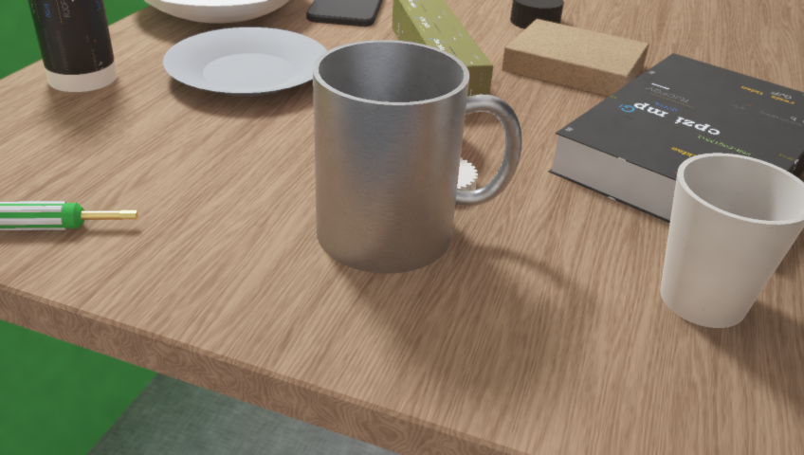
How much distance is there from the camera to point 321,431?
56.66 inches

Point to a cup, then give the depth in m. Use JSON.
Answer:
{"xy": [725, 244], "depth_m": 0.376}

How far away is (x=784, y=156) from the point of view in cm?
51.3

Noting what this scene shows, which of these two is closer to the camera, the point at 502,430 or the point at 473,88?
the point at 502,430

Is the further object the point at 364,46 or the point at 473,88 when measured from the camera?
the point at 473,88

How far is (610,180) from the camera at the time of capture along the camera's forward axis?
20.31 inches

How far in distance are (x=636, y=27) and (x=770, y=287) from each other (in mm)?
436

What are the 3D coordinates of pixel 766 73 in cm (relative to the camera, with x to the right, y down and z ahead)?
(35.1, -14.8, 71.5)

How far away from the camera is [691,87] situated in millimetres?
600

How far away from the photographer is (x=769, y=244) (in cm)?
37.1

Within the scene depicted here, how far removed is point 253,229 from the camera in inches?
18.46

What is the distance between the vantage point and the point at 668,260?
0.42 metres

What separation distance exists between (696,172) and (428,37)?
0.30 meters

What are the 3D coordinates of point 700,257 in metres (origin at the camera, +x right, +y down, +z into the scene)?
(0.156, 0.016, 0.390)

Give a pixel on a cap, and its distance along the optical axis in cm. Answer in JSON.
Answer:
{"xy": [536, 11], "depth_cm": 76.5}

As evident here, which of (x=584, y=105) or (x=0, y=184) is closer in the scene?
(x=0, y=184)

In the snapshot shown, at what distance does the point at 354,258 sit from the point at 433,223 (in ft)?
0.17

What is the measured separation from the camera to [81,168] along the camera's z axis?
51.7 cm

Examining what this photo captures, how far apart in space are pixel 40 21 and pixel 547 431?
491 millimetres
